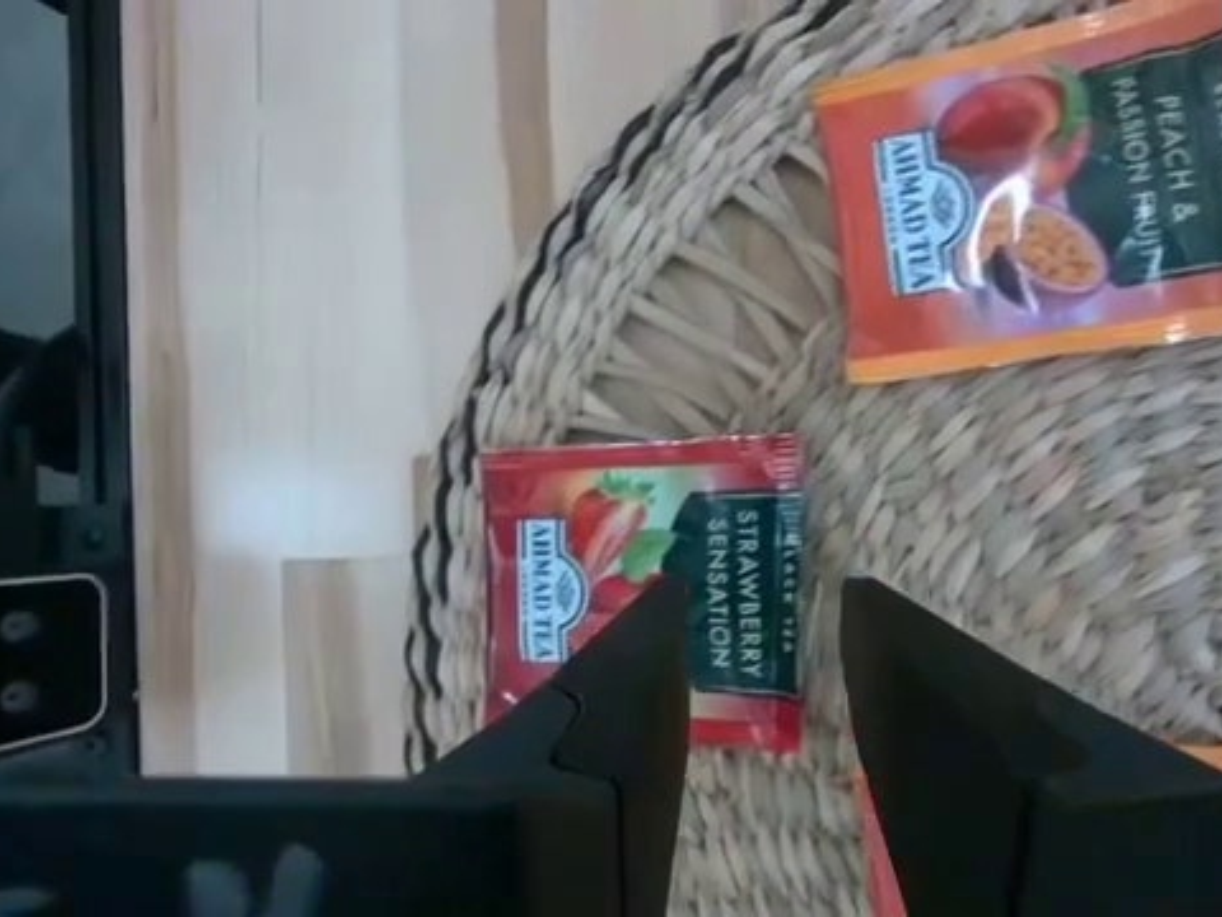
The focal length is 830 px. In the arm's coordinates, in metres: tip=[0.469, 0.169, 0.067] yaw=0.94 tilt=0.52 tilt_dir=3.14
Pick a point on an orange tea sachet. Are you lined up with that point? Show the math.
Orange tea sachet: at (1037, 154)
Going straight down, the gripper lands at: (838, 568)
Error right in the picture ~ 0.039 m
Error up in the picture ~ 0.081 m
Picture right, in the arm's axes = (cos(yaw), sin(yaw)) = (cos(0.94), sin(0.94)) = (0.590, 0.808)
Picture up, in the arm's axes = (-sin(yaw), cos(yaw)) = (-0.808, 0.590)
Move = error right * picture right + error up * picture up = 0.039 * (0.590, 0.808) + 0.081 * (-0.808, 0.590) = (-0.042, 0.079) m
Goal = tip + move = (0.469, 0.169) + (-0.042, 0.079) = (0.427, 0.248) m
Length of the move = sqrt((-0.042)**2 + 0.079**2) = 0.089 m
Lined up (within 0.02 m)? 0.089 >= 0.02, so no
